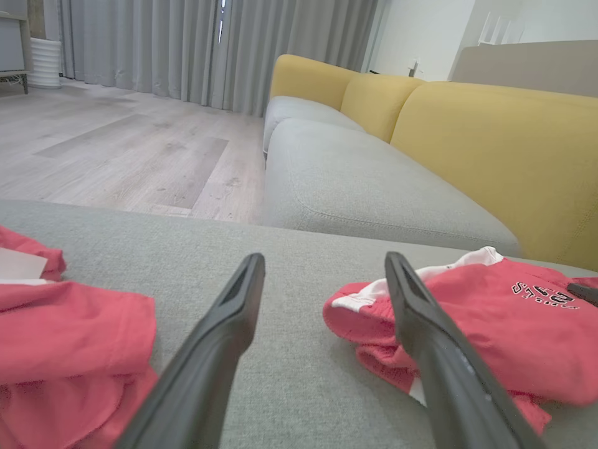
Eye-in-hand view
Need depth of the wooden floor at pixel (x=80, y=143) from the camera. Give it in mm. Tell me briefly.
The distance from the camera to the wooden floor at pixel (x=80, y=143) is 1582 mm.
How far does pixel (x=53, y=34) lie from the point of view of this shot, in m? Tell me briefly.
Pixel (x=53, y=34) lies at roughly 2.86 m from the camera.
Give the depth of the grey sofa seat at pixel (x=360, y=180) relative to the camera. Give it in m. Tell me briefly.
In camera coordinates, the grey sofa seat at pixel (x=360, y=180) has a depth of 0.69 m.
